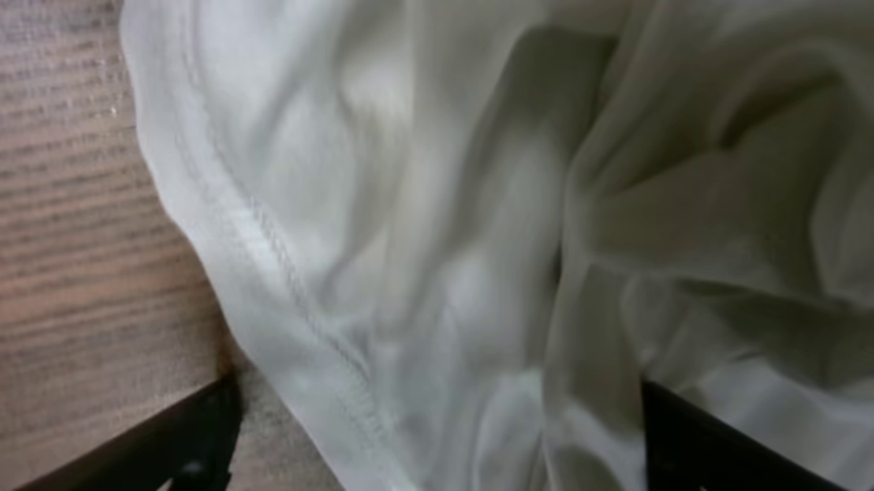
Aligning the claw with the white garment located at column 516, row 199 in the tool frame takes 16 millimeters right and 43 millimeters up.
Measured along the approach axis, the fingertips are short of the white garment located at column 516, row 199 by 8 millimeters.
